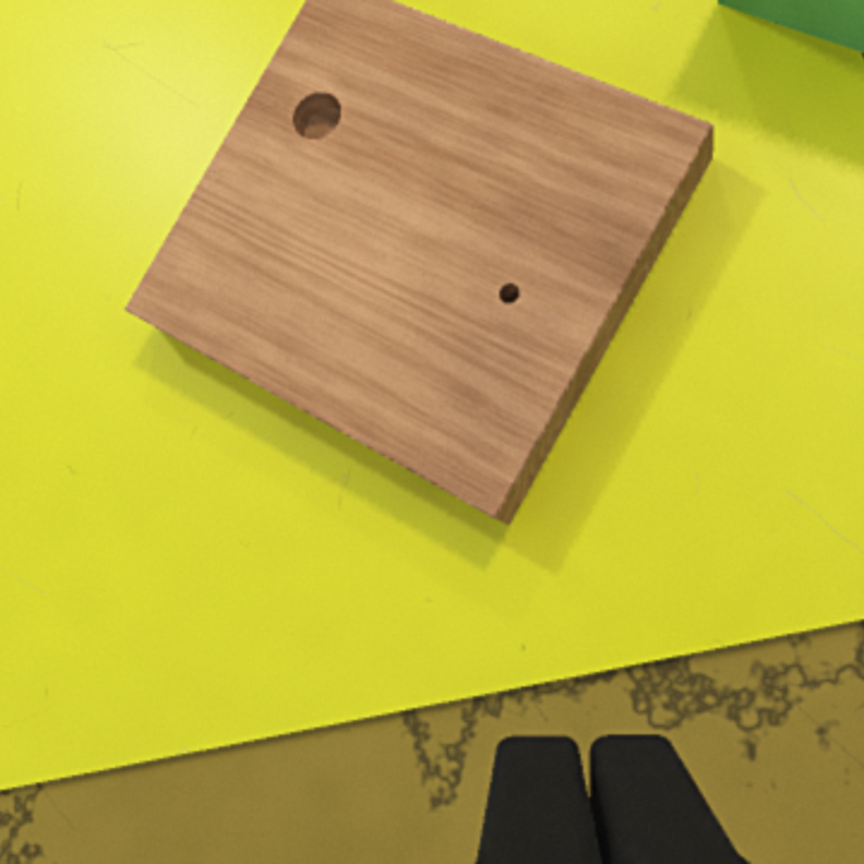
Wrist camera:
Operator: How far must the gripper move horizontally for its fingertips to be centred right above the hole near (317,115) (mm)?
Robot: 177
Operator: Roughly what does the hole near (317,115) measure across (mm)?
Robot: 14
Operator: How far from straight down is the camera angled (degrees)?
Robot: 19
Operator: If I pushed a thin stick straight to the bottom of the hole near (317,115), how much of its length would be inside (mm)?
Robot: 8
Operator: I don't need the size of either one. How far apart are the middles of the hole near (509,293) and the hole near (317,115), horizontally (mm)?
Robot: 76
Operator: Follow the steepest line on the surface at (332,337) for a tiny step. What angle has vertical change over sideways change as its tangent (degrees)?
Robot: 0
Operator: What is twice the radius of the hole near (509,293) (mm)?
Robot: 5
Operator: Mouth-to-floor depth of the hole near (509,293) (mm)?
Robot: 7
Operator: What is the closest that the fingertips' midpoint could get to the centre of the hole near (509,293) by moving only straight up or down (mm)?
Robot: 105
